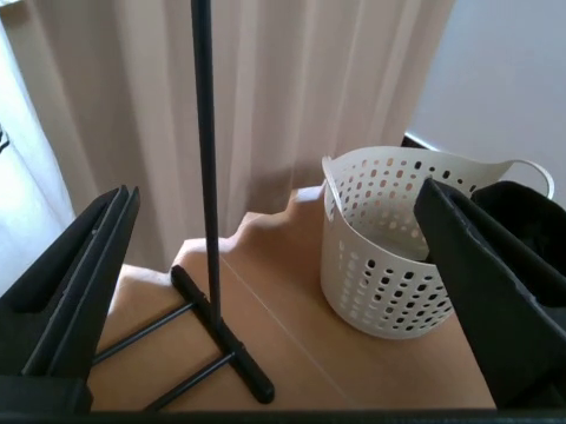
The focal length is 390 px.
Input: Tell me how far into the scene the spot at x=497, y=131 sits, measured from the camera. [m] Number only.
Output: 1.225
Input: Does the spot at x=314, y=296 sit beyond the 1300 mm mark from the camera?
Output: no
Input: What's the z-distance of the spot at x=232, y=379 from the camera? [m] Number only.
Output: 0.846
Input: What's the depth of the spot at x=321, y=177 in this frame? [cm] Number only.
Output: 132.1
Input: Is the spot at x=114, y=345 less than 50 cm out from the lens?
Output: no
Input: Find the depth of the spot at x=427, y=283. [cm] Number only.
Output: 74.2
